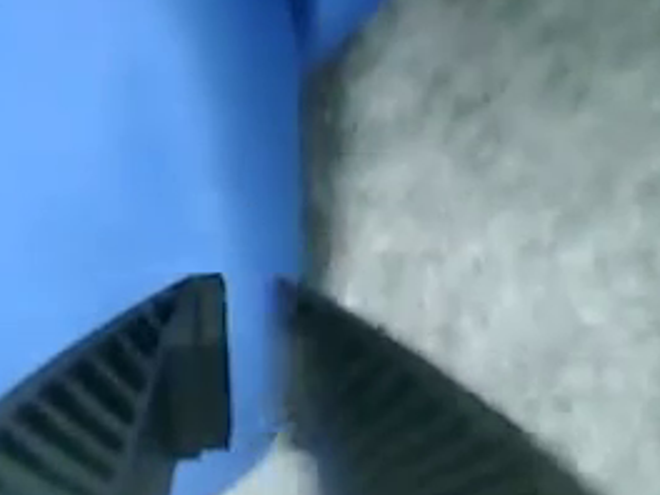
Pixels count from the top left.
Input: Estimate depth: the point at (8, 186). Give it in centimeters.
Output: 15.1
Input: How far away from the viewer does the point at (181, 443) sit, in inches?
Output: 5.0
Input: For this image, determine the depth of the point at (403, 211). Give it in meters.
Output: 0.190
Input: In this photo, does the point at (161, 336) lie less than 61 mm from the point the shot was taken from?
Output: No
